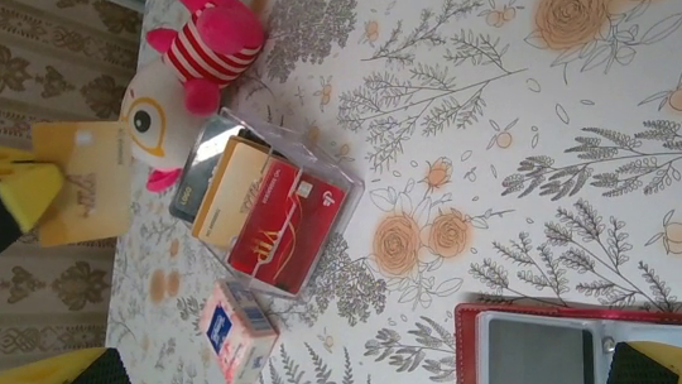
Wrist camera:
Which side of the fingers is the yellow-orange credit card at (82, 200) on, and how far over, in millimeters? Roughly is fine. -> 175 mm to the left
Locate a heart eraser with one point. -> Not in the image
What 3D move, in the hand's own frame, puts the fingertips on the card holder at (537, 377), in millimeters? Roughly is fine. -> 84 mm to the right, then 115 mm down, then 105 mm forward
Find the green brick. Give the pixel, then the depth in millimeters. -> Not found
